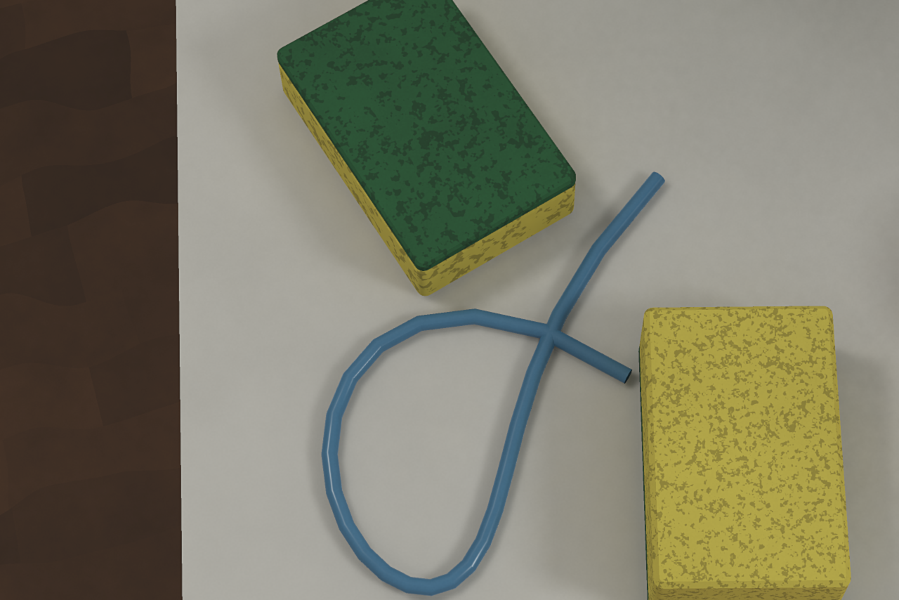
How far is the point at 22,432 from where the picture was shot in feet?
5.619

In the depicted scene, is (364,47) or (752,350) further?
(364,47)

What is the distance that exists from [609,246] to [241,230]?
0.144m

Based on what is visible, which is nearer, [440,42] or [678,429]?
[678,429]

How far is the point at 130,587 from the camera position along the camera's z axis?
1667 mm

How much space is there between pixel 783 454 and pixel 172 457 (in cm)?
90.7

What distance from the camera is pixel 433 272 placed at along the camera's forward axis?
2.966ft

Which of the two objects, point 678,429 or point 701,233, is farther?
point 701,233

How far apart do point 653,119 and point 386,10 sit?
115mm

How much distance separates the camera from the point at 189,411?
907 millimetres

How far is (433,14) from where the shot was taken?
36.82 inches

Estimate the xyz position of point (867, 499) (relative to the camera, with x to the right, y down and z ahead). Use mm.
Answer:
(156, 75, 889)

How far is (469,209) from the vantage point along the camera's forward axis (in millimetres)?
903

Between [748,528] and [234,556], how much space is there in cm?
19.1

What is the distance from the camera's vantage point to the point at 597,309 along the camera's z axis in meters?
0.920

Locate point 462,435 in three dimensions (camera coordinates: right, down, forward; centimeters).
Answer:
(0.5, 5.1, 90.1)

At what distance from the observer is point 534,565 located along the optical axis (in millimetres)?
881
